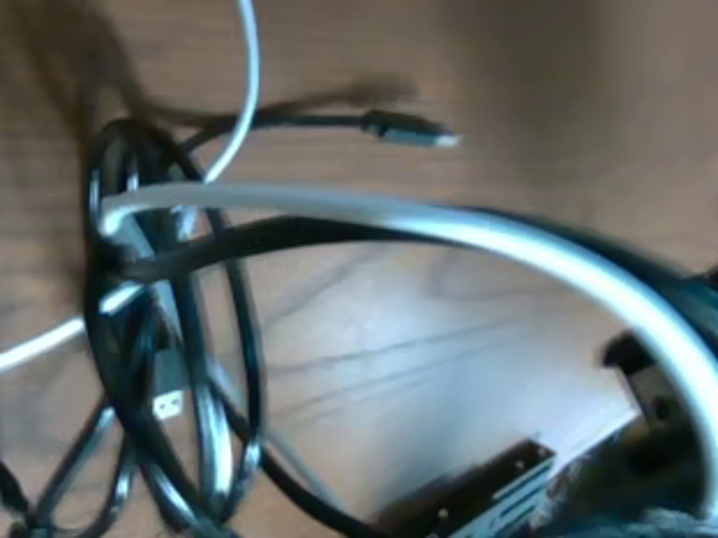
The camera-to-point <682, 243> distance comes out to 74 cm.
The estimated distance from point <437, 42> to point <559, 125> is 15 cm.
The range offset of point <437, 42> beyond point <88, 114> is 12 cm.
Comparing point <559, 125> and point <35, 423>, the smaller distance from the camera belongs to point <35, 423>.
